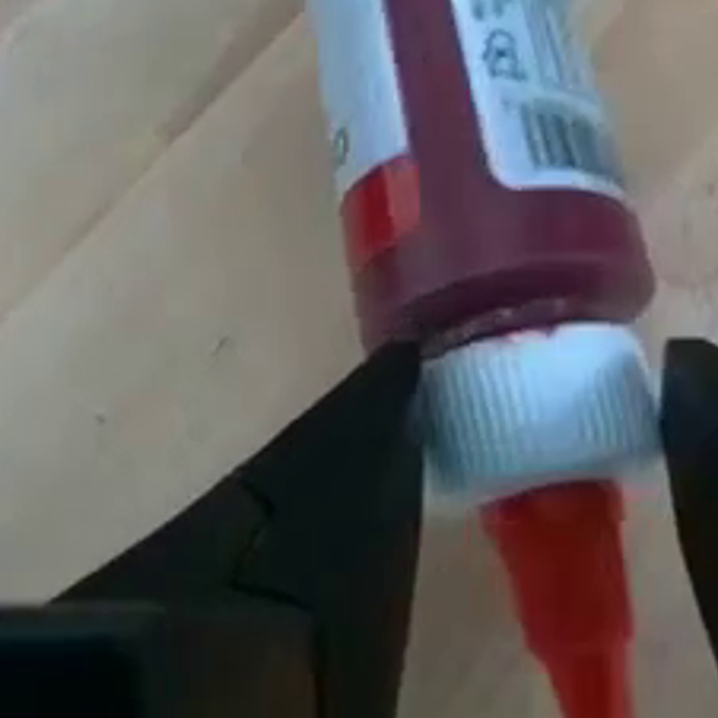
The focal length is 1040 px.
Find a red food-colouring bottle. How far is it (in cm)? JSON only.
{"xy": [440, 71], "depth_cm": 10.9}
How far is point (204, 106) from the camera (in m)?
0.169
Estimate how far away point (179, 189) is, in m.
0.159
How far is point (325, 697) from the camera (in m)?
0.062
